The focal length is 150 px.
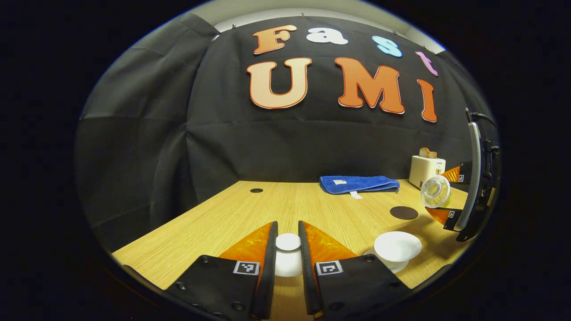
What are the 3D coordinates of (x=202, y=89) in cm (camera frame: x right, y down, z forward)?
(-42.8, -43.0, 55.5)

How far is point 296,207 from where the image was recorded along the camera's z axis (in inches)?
17.11

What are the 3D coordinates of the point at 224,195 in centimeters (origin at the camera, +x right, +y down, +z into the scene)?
(-24.0, 14.7, 51.8)

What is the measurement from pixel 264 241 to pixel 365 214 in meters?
0.368

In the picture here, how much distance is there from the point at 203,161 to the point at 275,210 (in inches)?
19.11

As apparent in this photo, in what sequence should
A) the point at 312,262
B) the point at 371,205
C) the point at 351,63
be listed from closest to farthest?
the point at 312,262 → the point at 371,205 → the point at 351,63

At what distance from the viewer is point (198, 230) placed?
252 mm

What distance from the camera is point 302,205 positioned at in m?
0.455

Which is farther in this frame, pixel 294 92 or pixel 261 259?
pixel 294 92

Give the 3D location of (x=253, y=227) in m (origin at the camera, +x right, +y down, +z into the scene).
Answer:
(-0.076, 0.175, 0.306)

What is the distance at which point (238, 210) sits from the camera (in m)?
0.394

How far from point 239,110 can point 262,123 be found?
14.1 cm

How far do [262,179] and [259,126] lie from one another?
0.306 meters

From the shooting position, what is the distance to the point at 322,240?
0.104 meters

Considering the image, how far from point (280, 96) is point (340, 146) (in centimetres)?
38.9

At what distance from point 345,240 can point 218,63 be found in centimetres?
101.5

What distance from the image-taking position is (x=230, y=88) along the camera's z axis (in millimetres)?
615

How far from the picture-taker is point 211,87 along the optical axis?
1.879ft

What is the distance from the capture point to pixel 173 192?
0.472 metres

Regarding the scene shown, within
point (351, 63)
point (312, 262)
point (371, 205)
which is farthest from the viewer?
point (351, 63)

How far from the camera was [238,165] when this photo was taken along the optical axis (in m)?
0.718

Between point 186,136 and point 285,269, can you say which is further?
point 186,136
